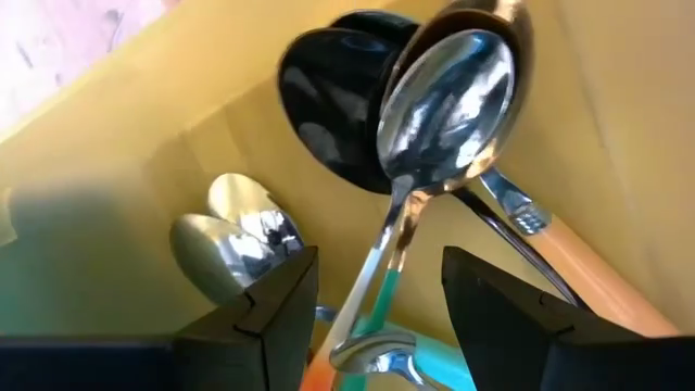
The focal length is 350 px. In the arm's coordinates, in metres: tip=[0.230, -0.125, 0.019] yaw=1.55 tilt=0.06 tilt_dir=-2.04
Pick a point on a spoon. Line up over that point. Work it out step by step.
Spoon: at (441, 92)
Going straight down, the gripper lands at: (380, 223)
Gap right in the image ≈ 0.014 m
Gap up in the image ≈ 0.050 m
Image right, in the arm's axes = (cos(yaw), sin(yaw)) = (cos(1.55), sin(1.55)) = (0.021, 1.000)
Image up, in the arm's axes = (-sin(yaw), cos(yaw)) = (-1.000, 0.021)
Move = gap right × image right + gap up × image up = 0.014 × (0.021, 1.000) + 0.050 × (-1.000, 0.021) = (-0.050, 0.015) m
Goal = tip + move = (0.230, -0.125) + (-0.050, 0.015) = (0.180, -0.110) m
Length of the move = √((-0.050)² + 0.015²) = 0.052 m
Already lined up (within 0.02 m)? 0.052 ≥ 0.02, so no
